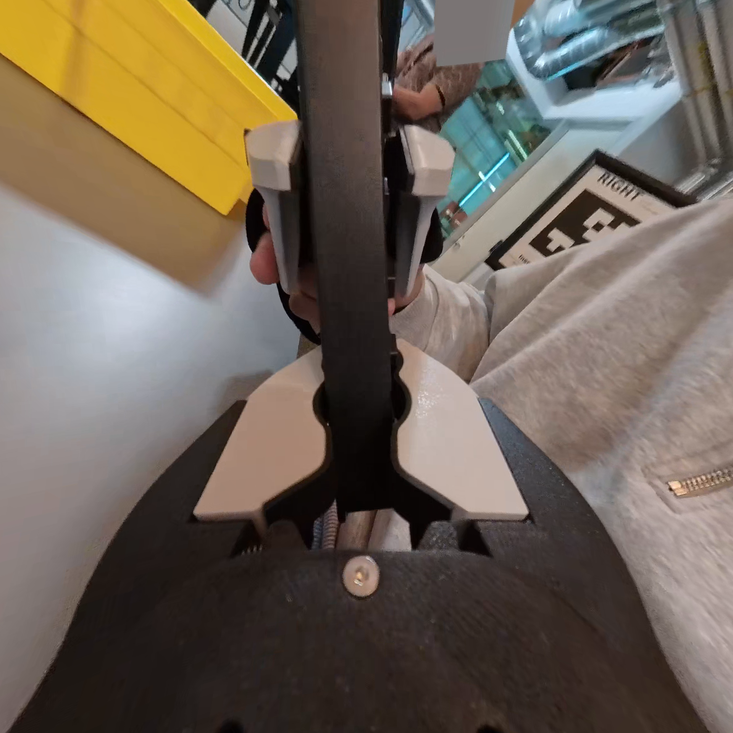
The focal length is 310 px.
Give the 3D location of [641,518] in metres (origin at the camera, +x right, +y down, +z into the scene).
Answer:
(0.140, 0.077, 0.157)

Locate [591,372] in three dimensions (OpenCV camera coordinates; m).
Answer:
(0.157, 0.004, 0.215)

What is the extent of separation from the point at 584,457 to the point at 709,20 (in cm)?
287.9

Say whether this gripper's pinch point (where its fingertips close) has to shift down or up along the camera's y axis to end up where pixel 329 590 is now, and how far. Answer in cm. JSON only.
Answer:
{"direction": "down", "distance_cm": 4.4}

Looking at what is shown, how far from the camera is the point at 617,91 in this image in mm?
2713

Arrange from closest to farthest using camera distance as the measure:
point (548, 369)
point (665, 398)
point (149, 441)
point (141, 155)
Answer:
point (149, 441) → point (665, 398) → point (548, 369) → point (141, 155)

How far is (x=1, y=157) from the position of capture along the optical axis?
6.62 inches

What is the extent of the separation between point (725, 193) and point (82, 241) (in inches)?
133.49

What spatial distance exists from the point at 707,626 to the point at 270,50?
1.85 metres

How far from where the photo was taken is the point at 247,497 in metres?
0.07

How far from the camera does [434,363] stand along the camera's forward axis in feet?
0.37

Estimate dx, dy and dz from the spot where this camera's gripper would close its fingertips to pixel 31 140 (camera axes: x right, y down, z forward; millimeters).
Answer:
(-207, -132, 47)

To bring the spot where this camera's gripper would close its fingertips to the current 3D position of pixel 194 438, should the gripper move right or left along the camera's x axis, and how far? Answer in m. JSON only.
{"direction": "left", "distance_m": 0.079}

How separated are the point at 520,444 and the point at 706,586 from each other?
0.454 feet

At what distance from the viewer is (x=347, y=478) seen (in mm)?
98

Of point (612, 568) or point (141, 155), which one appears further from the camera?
point (141, 155)

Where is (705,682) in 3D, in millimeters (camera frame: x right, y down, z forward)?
(127, 119, 116)

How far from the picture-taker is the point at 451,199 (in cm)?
489.1

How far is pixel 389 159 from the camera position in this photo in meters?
0.10

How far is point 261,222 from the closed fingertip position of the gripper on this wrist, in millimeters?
92

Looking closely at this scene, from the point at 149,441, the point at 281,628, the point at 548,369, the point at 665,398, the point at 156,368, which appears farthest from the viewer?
the point at 548,369

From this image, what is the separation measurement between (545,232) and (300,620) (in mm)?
858

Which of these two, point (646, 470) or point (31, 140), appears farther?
point (31, 140)

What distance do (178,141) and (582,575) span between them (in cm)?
36.7

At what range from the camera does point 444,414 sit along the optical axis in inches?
3.48

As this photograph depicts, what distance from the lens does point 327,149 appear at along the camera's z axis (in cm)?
7.9

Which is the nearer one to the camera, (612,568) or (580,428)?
(612,568)
